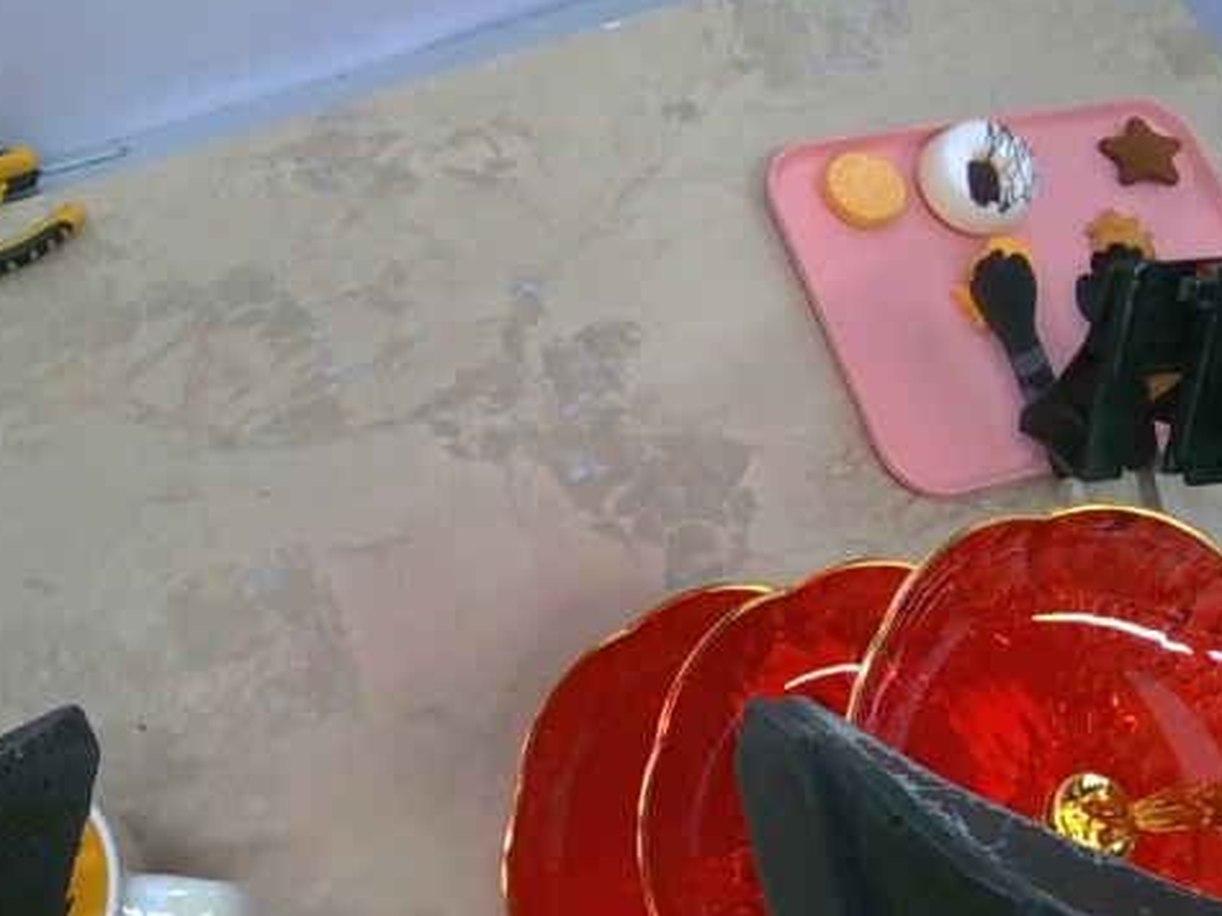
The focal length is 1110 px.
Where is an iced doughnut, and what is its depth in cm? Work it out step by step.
Position in the image: (971, 173)
Opposite edges: (919, 178), (1038, 178)
Apparent size = 1038 − 919 = 119 px
True size ≈ 6.7 cm
Distance = focal length × true size / apparent size = 1110 × 6.7 / 119 = 62.5 cm
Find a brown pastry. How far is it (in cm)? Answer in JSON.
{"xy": [1138, 153], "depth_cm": 67.8}
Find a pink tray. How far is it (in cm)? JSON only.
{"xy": [927, 371], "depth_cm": 60.0}
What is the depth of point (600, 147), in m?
0.613
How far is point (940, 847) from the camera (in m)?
0.093
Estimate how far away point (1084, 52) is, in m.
0.714
